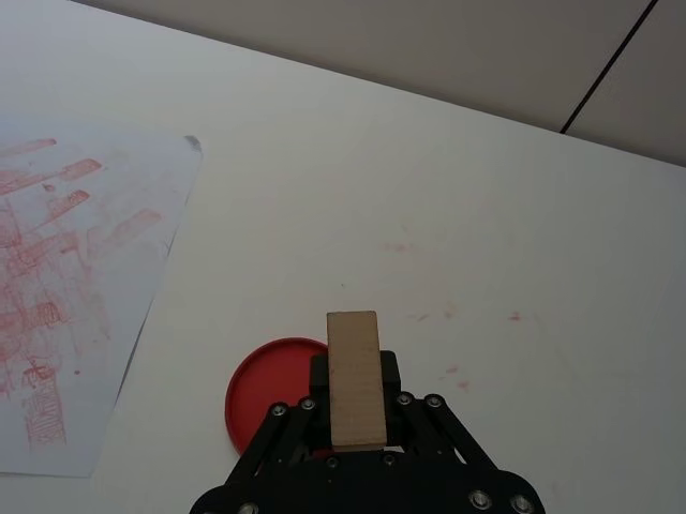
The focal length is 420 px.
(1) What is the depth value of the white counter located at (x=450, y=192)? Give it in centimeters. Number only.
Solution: 31
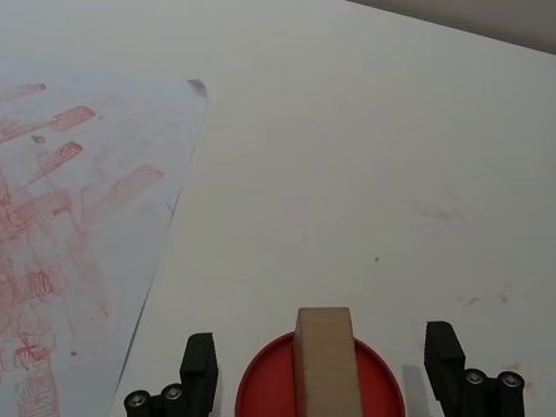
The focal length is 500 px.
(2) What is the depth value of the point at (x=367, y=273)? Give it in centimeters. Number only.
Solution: 23
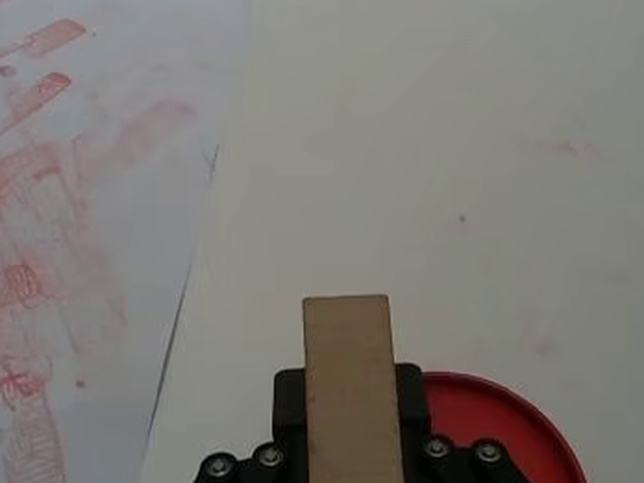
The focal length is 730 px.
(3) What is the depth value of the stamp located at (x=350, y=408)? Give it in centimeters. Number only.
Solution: 14
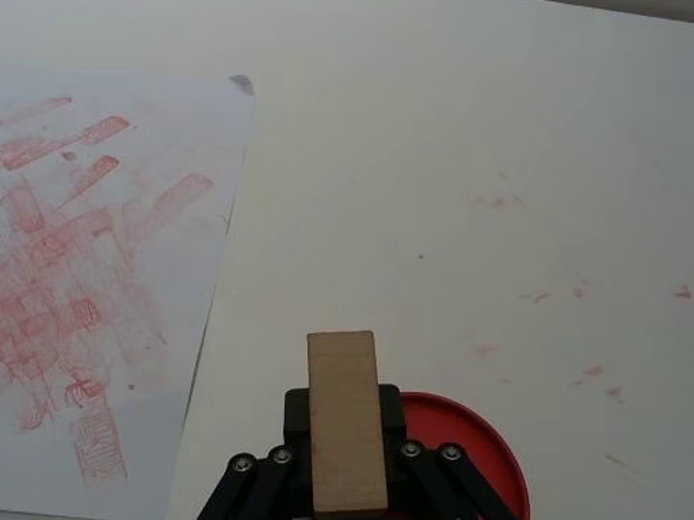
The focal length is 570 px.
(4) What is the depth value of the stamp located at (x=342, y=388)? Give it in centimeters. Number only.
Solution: 15
